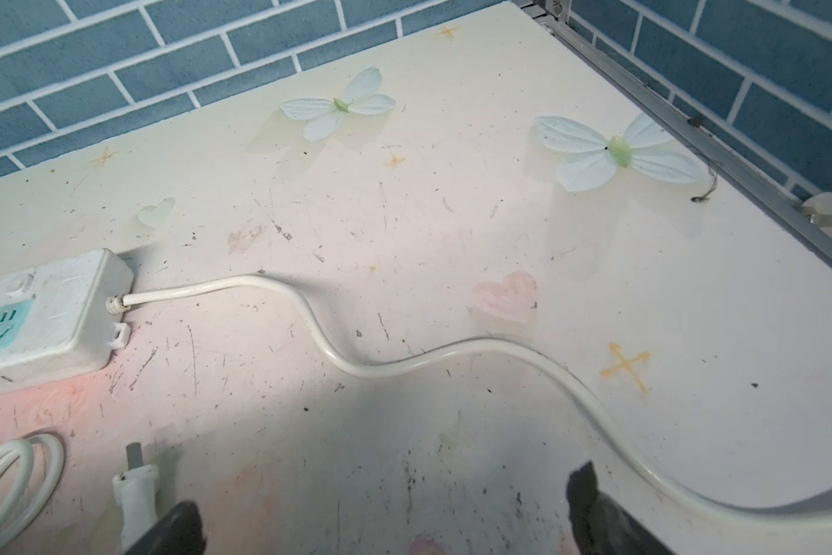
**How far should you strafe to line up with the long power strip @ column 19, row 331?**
23.1 centimeters to the left

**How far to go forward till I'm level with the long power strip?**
about 15.0 centimeters

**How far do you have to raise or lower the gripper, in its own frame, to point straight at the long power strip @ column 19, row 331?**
5.0 centimeters down

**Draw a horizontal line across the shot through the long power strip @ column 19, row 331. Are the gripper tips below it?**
yes

